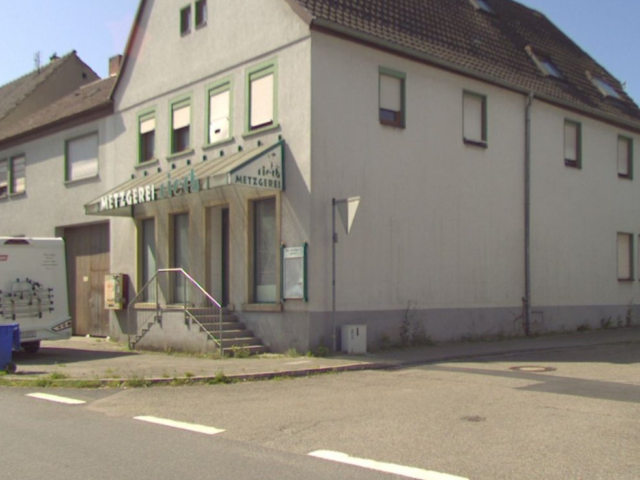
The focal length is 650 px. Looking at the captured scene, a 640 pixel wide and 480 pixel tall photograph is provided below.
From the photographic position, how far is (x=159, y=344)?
15.4 meters

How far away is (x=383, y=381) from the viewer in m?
10.5

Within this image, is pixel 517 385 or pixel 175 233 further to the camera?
pixel 175 233

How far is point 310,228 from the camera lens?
542 inches

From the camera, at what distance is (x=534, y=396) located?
8604mm

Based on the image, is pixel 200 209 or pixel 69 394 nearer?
pixel 69 394

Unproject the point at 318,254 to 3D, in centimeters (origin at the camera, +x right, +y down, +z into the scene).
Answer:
(-3, 31, 1382)

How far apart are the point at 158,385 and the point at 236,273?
5.25m

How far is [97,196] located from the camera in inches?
810

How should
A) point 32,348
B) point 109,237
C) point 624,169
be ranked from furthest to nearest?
point 624,169 > point 109,237 > point 32,348

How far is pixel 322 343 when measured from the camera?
13720mm

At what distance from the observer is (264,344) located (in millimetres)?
14562

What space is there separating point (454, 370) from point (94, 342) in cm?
1310

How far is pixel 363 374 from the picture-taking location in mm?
11649

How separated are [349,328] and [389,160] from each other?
4.02m

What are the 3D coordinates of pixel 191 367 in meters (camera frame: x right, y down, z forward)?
(-2.48, 2.40, 12.44)

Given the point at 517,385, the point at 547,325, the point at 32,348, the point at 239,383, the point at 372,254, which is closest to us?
the point at 517,385

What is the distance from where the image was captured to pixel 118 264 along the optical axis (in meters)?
19.7

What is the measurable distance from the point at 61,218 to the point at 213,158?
27.5 ft

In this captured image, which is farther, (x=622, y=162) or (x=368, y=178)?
(x=622, y=162)

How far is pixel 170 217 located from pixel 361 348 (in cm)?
687

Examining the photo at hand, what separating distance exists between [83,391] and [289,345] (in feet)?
16.1

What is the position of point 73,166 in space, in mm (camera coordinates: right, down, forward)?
(-8121, -2333, 21730)
